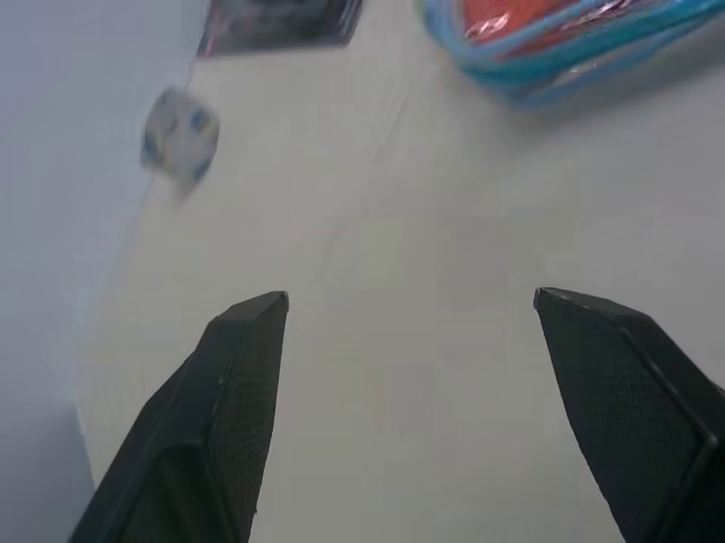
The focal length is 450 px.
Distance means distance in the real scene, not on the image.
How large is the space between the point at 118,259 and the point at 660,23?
0.578 meters

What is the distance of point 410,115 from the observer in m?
0.317

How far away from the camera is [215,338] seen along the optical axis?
0.073 meters

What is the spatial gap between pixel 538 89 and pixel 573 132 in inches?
1.11

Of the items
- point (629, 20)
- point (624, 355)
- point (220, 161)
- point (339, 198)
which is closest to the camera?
point (624, 355)

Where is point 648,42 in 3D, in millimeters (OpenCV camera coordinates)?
(118, -96, 182)

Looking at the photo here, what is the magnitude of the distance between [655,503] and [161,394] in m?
0.074

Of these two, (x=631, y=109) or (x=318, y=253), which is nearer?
(x=631, y=109)

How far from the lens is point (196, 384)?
0.064 meters

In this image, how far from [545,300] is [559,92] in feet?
0.541

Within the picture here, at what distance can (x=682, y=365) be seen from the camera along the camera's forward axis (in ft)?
0.212

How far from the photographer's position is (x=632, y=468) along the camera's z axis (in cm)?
6.9

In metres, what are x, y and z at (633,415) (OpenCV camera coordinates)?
(0.042, 0.022, 0.068)

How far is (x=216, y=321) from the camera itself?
0.254 feet

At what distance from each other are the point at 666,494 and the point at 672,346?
21 millimetres

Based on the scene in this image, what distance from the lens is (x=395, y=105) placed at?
326 mm

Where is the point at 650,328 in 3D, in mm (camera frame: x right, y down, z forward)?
(47, 9, 72)

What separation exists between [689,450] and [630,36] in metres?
0.186

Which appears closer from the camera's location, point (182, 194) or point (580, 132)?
point (580, 132)

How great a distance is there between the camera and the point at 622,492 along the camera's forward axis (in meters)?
0.071

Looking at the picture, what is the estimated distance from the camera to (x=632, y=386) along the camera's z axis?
0.068 m

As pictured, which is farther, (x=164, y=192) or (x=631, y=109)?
(x=164, y=192)

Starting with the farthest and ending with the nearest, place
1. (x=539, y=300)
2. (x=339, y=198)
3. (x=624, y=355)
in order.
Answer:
1. (x=339, y=198)
2. (x=539, y=300)
3. (x=624, y=355)
